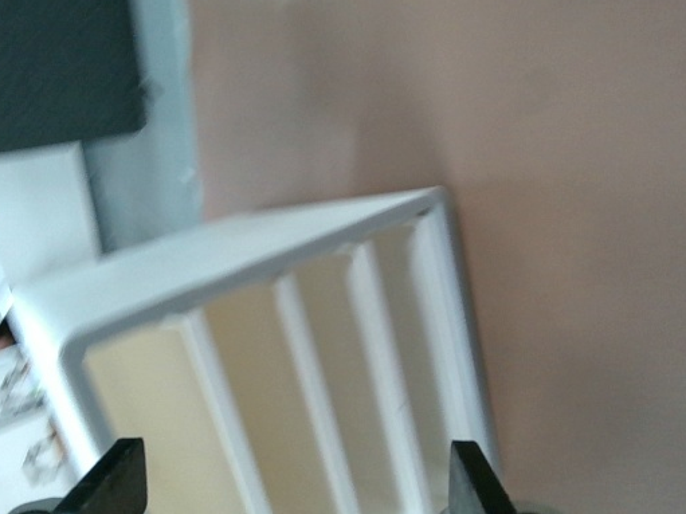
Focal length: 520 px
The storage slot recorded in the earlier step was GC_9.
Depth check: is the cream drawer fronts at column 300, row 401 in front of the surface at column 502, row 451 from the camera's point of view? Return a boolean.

true

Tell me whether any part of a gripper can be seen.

Yes, two dark gripper tips are visible at the bottom edge.

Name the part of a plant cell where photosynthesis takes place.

The chloroplast.

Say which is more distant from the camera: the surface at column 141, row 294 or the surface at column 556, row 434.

the surface at column 556, row 434

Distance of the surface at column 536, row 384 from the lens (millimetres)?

402 millimetres

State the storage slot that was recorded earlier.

The storage slot recorded earlier was GC_9.

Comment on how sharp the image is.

Blurry and out of focus.

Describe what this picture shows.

A blurry, tilted view of a white-framed unit with cream panels separated by white bars, set against a plain pinkish-brown surface, with dark gripper tips at the bottom edge.

